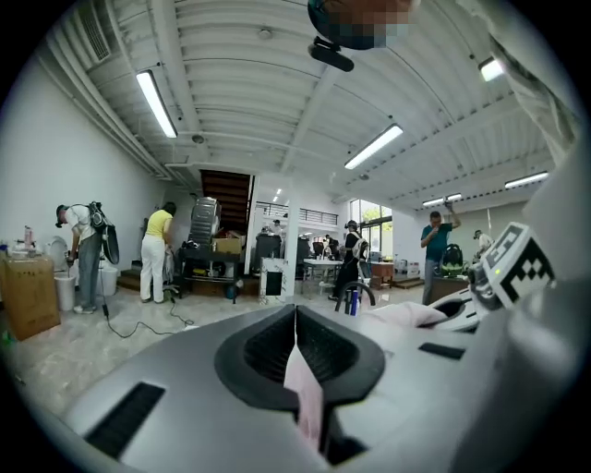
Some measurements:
<question>Which is nearer to us in this shot, the spot at (177, 272) or the spot at (378, 120)?</question>
<answer>the spot at (378, 120)</answer>
<question>Distance between the spot at (333, 120) and the spot at (177, 272) please
I need it in feet. A rough figure will do.</question>
<answer>12 feet</answer>
<question>Estimate how far from the lens the spot at (243, 145) is. I need it in feet. A rough figure will do.</question>
<answer>8 feet</answer>
<question>What's the range from the camera to the spot at (333, 120)? I need it in feet. A rough figure will do.</question>
<answer>6 feet</answer>
<question>In this picture, how far from the camera is the spot at (353, 224)? I need it in feet. A rough figure will do.</question>
<answer>9 feet</answer>
